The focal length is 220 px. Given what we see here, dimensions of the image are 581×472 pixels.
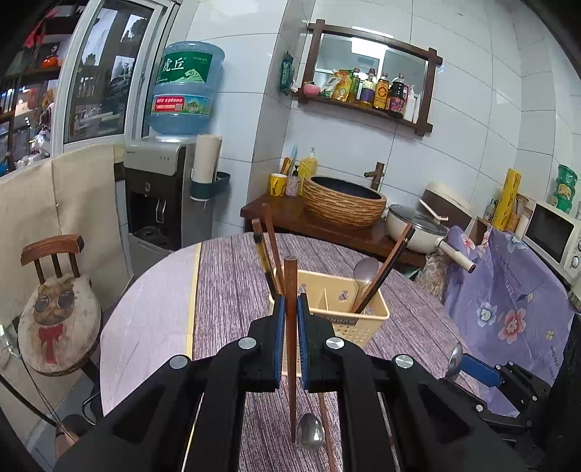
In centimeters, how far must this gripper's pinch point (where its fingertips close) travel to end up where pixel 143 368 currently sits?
28.8

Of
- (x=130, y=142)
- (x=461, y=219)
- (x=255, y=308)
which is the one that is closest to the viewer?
(x=255, y=308)

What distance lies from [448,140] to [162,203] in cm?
146.1

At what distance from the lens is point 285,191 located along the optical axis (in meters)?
1.151

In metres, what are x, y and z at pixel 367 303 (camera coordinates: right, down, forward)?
(0.103, 0.081, 0.281)

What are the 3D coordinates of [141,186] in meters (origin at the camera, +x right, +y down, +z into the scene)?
(-0.583, -0.221, 0.704)

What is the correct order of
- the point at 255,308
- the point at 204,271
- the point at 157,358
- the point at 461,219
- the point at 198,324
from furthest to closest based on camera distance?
the point at 461,219 → the point at 204,271 → the point at 255,308 → the point at 198,324 → the point at 157,358

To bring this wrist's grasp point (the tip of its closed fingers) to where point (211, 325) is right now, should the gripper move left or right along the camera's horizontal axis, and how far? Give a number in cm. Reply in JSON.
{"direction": "left", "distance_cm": 13.8}

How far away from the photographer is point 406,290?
568 millimetres

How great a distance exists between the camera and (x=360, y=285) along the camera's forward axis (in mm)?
288

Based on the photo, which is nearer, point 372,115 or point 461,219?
point 461,219

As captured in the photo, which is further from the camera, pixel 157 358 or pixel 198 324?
pixel 198 324

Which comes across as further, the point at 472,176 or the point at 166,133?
the point at 472,176

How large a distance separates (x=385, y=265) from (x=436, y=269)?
27.57 inches

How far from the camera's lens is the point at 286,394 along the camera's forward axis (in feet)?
0.883

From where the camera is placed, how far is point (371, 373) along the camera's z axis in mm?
62

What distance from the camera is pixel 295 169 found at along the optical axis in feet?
3.635

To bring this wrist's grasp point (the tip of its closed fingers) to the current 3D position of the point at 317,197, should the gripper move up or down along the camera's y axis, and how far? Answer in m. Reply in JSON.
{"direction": "up", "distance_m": 0.216}

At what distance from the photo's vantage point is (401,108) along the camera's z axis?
84.8cm

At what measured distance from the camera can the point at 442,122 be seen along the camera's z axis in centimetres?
89.6

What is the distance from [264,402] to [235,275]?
29.6 cm

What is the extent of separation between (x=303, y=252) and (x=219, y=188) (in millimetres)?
420

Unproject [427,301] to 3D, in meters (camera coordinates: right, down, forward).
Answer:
(0.386, 0.165, 0.532)

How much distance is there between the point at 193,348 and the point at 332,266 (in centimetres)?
42.6

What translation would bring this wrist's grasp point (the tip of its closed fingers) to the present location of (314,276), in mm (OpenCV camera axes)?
(31, 8, 159)

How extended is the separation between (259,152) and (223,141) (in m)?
0.166

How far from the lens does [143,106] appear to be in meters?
0.683
